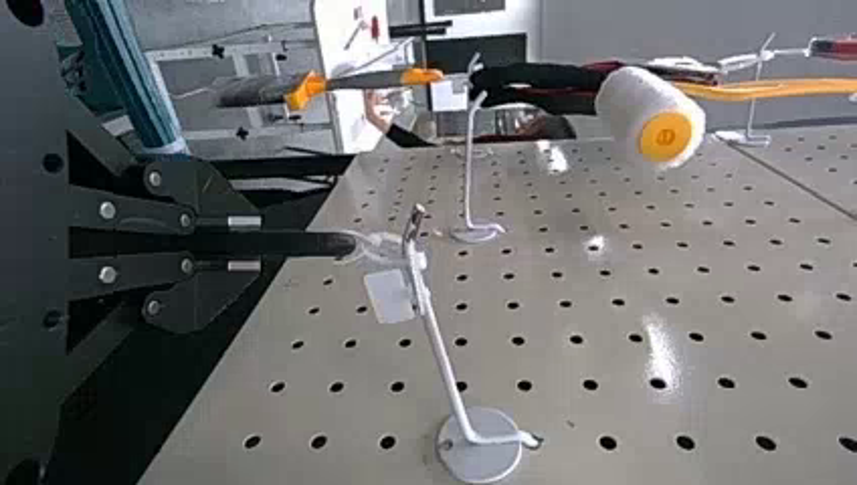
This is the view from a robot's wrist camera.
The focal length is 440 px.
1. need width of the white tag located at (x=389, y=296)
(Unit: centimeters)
Maybe 1.4 centimeters.
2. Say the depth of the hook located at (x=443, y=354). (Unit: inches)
The hook located at (x=443, y=354) sits about 6.1 inches away.
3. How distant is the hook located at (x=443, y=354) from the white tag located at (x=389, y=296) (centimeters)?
2.9 centimeters
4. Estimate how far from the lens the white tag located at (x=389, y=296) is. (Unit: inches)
5.8 inches from the camera.
